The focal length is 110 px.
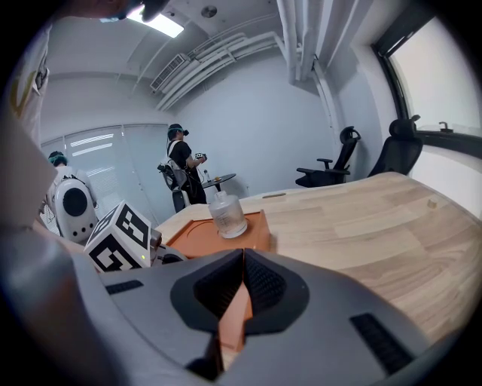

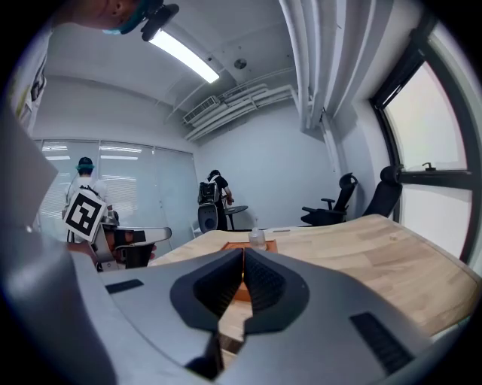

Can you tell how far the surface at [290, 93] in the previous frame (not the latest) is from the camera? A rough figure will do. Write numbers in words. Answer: one hundred forty-three centimetres
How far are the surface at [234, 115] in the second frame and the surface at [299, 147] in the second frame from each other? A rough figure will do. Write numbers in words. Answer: one hundred forty-seven centimetres
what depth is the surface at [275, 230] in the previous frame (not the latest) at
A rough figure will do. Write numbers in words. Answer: thirty-one centimetres
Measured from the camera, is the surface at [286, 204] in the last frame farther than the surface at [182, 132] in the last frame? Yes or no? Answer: no
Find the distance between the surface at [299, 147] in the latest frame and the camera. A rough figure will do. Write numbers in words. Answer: one hundred ninety-seven centimetres
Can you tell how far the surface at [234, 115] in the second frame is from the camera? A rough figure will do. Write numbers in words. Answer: two hundred fourteen centimetres
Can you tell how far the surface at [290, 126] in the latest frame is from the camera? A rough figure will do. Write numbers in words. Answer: two hundred centimetres
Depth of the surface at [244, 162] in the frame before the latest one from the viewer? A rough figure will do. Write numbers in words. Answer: two hundred sixteen centimetres
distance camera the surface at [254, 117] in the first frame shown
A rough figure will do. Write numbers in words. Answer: one hundred seventy-seven centimetres
